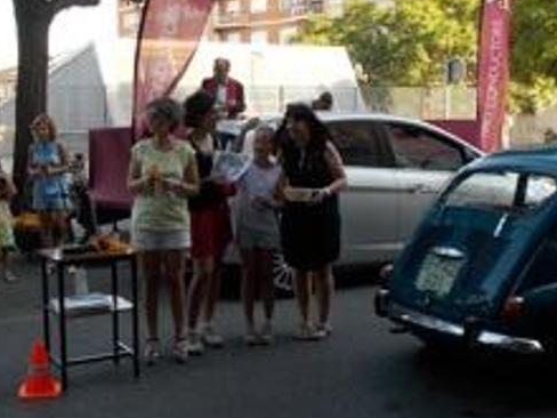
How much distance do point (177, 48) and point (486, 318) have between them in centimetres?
678

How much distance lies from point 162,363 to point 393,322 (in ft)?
5.10

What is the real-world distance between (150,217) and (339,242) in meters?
1.58

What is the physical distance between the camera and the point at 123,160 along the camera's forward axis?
1122cm

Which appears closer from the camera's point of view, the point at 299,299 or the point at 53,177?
the point at 299,299

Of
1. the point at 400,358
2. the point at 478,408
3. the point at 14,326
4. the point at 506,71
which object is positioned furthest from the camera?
the point at 506,71

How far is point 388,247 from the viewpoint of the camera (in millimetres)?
10172

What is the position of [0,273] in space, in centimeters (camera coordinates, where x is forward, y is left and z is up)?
(1169, 290, -67)

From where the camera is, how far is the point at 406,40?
58090 millimetres

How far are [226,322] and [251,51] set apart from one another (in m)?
23.2

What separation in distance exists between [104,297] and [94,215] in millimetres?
4373

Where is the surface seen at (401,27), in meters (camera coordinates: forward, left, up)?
(58.82, -6.37, 9.39)

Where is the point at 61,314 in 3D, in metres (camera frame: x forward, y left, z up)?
(6.84, 1.33, -0.65)

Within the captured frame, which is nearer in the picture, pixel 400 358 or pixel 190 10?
pixel 400 358

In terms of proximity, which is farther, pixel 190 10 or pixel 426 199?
pixel 190 10

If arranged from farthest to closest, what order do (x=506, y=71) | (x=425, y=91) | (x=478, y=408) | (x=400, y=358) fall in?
(x=425, y=91) → (x=506, y=71) → (x=400, y=358) → (x=478, y=408)

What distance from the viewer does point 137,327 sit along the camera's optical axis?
7.16 meters

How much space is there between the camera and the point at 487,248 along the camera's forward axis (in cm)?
656

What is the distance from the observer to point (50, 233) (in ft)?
39.5

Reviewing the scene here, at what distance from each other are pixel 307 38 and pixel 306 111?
60.8 meters

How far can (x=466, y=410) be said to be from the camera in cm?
632

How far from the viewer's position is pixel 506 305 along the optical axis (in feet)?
20.6

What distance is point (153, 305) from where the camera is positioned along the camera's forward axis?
7313mm
